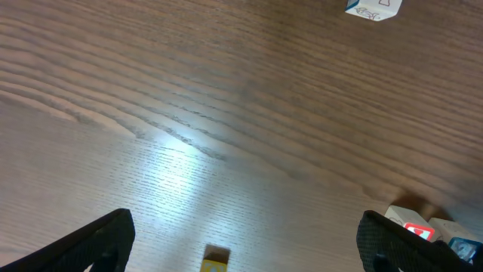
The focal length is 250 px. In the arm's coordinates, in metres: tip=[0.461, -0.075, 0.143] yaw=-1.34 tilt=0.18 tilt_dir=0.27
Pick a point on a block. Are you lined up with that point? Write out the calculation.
Block: at (401, 215)
Where the gripper would land: (243, 128)
Offset right in the picture ≈ 0.161 m
Offset up in the picture ≈ -0.084 m
Picture right, in the arm's axes = (cos(yaw), sin(yaw)) = (cos(-1.34), sin(-1.34)) = (0.229, -0.973)
Picture up, in the arm's axes = (-sin(yaw), cos(yaw)) = (0.973, 0.229)
Move = offset right × picture right + offset up × picture up = 0.161 × (0.229, -0.973) + (-0.084) × (0.973, 0.229) = (-0.045, -0.176) m
New position = tip + move = (0.461, -0.075) + (-0.045, -0.176) = (0.416, -0.251) m
Distance to move = √((-0.045)² + (-0.176)²) = 0.182 m
Lined up (within 0.02 m)? 0.182 ≥ 0.02, so no
